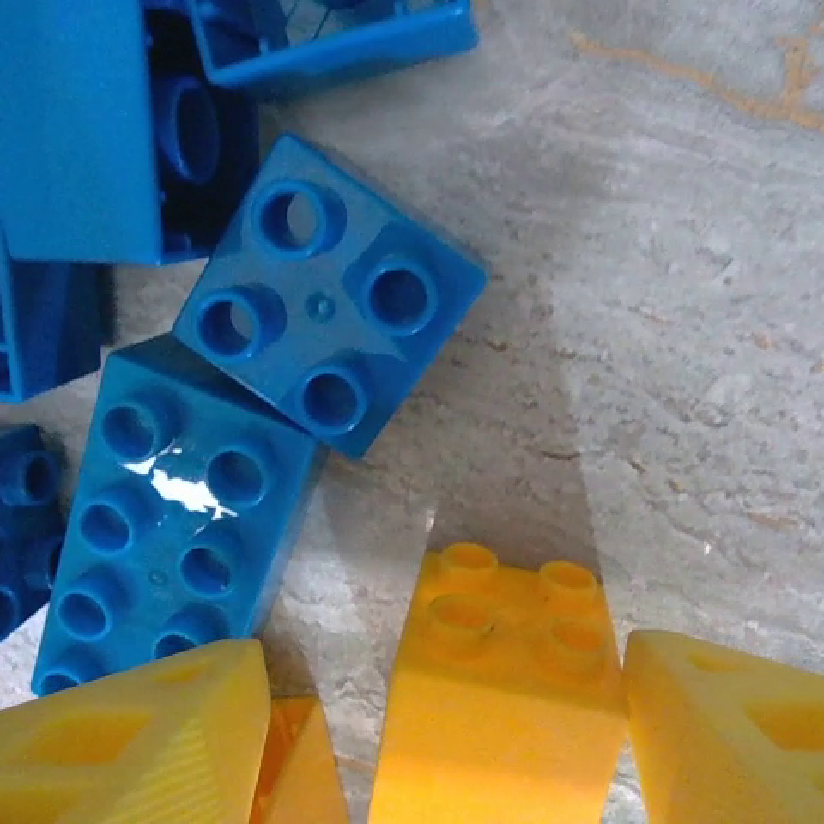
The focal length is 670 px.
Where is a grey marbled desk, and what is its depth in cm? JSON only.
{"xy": [745, 258], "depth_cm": 9.7}
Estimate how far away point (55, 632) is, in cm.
10.9
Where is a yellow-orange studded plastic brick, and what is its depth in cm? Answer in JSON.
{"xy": [496, 678], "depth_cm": 8.7}
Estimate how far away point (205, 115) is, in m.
0.086
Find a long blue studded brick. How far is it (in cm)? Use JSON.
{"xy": [170, 531], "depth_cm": 10.0}
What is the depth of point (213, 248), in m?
0.088
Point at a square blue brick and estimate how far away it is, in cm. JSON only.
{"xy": [325, 327], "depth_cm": 8.7}
